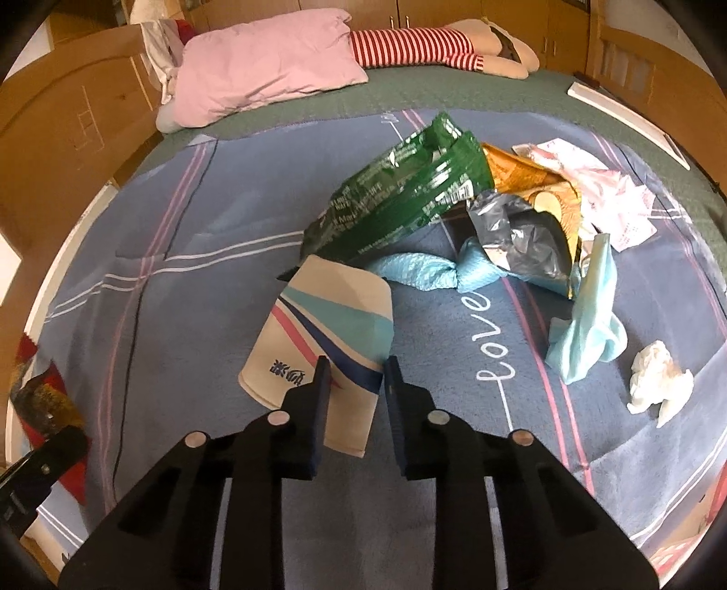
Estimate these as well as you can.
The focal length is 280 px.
Could you work out the distance between the pink pillow at (264, 73) and the flattened white paper cup at (325, 336), in centimeters?
67 cm
Is the pink pillow at (264, 73) or the flattened white paper cup at (325, 336) the nearer one?
the flattened white paper cup
Q: distance between the spot at pixel (136, 166) and the green wrapper at (400, 200), in centimeters?
81 cm
